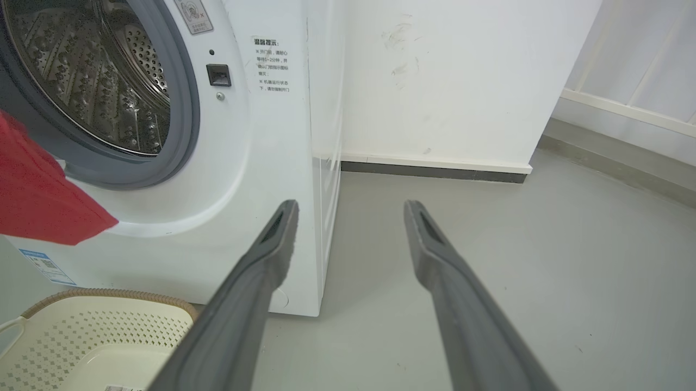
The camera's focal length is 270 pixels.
1. For the spot at (x=387, y=335) and the spot at (x=600, y=103), which is farther from the camera?
spot at (x=600, y=103)
2. For the spot at (x=625, y=177) and the spot at (x=464, y=347), which is farther from the camera?
spot at (x=625, y=177)
3. For the spot at (x=453, y=118) and the spot at (x=614, y=138), which is farther from the camera?
spot at (x=614, y=138)
4. Tell me the distance from the viewpoint to the spot at (x=519, y=97). Answer in centimetres. Leave out the unit.
81.7
5. If you stretched a string from the spot at (x=387, y=335) straight to the spot at (x=464, y=347), how long would it be in centimetres? Leave out the unit.
54.9
